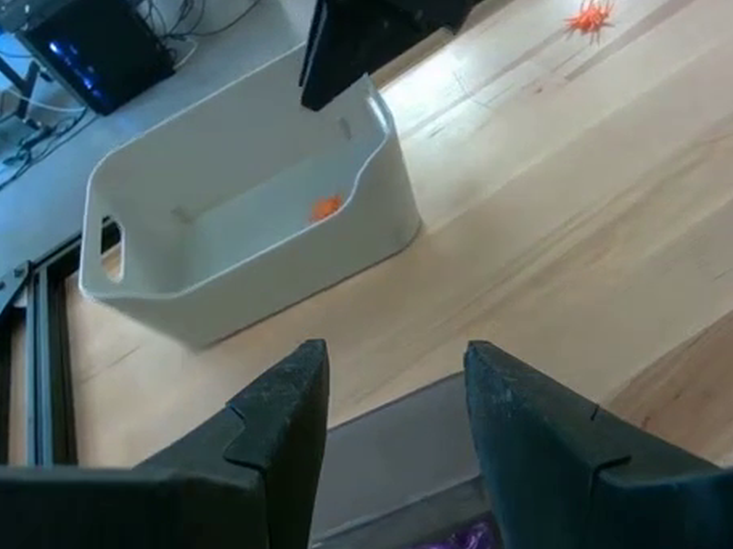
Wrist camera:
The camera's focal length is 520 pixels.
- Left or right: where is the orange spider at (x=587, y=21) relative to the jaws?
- Right.
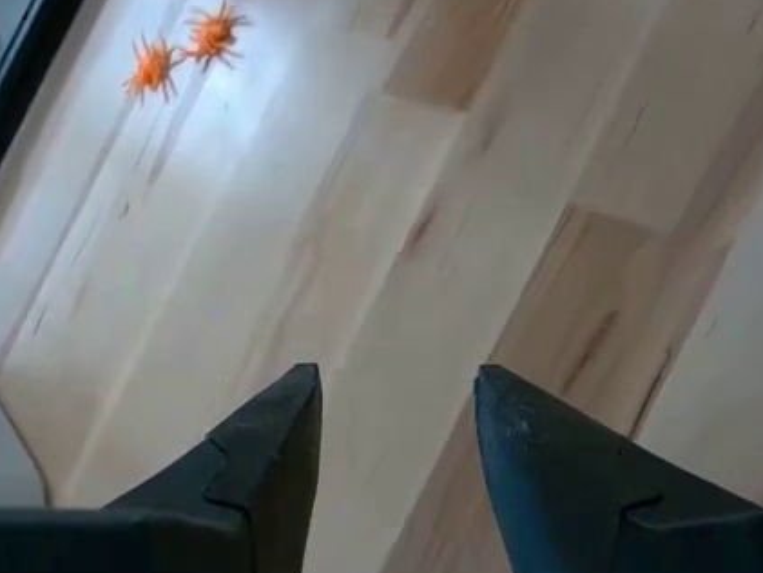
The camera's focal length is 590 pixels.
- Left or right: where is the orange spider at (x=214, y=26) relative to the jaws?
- Left.
